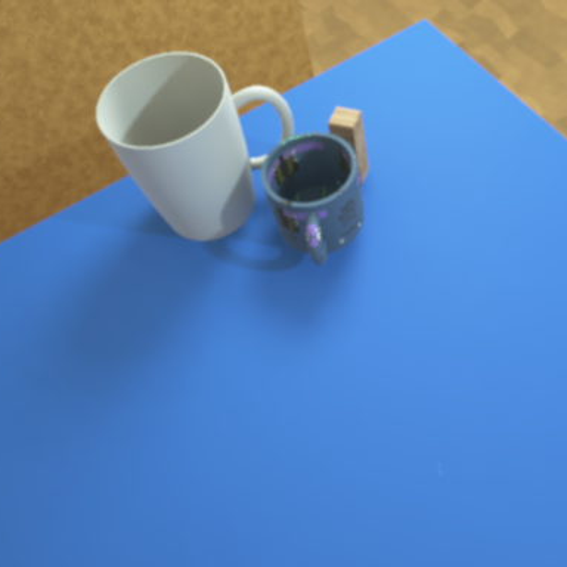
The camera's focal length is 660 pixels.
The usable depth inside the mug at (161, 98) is 12.0 cm.
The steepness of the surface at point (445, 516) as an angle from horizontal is 0 deg.
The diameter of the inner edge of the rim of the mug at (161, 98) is 9.4 cm.
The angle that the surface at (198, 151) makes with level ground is 89 deg.
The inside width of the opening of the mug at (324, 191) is 6.7 cm.
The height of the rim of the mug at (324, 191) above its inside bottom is 6.0 cm.
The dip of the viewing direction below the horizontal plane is 57 deg.
